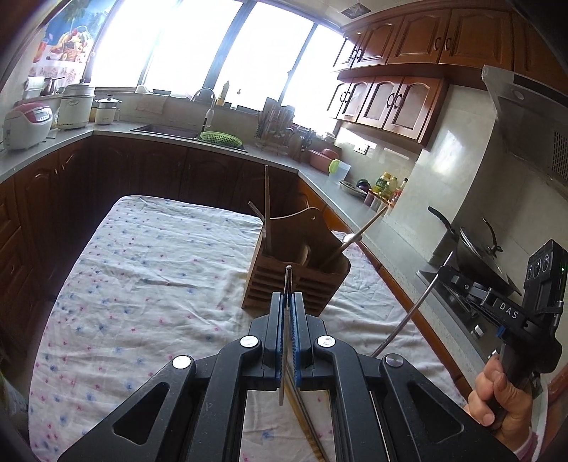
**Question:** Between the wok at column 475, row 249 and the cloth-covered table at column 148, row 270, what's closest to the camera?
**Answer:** the cloth-covered table

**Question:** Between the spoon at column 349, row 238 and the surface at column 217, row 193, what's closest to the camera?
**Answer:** the spoon at column 349, row 238

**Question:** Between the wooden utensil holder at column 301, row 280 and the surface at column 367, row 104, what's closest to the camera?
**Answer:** the wooden utensil holder at column 301, row 280

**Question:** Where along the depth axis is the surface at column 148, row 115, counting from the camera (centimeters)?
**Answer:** approximately 138.5 cm

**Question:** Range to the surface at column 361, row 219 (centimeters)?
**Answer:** approximately 100.3 cm

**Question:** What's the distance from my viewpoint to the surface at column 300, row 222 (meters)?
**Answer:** approximately 0.389 m

